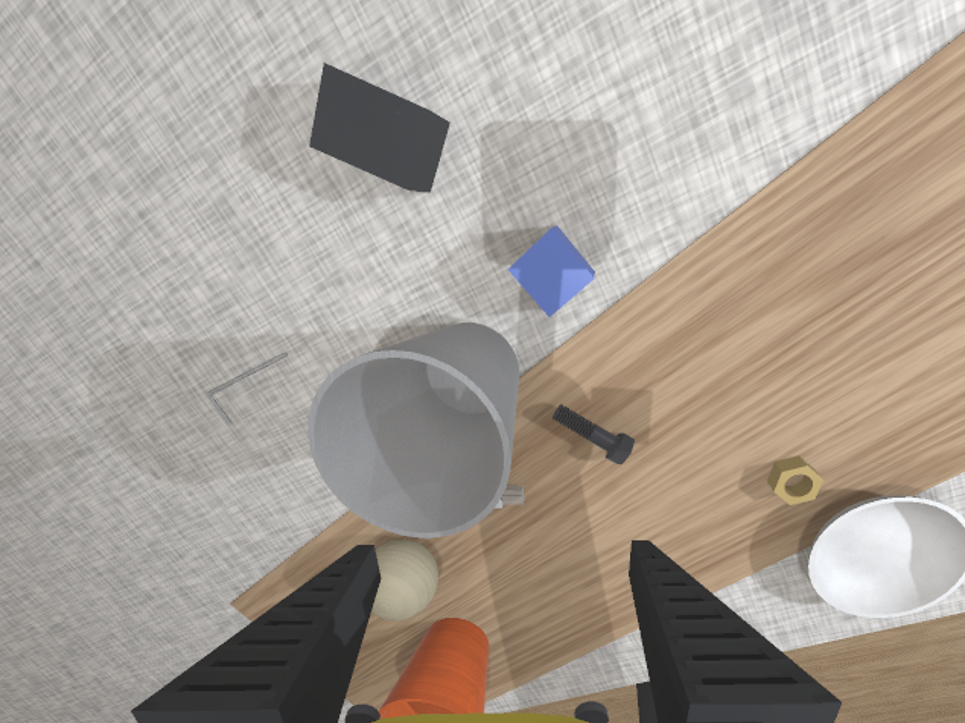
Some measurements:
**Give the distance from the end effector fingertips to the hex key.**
294 millimeters

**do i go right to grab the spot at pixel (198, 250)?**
No

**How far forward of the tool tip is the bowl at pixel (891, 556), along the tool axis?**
149 millimeters

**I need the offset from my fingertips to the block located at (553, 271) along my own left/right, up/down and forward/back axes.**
19 millimeters to the right, 49 millimeters up, 160 millimeters forward

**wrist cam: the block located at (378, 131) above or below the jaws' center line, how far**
114 millimeters up

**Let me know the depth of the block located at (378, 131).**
233 millimeters

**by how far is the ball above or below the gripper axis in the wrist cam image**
156 millimeters down

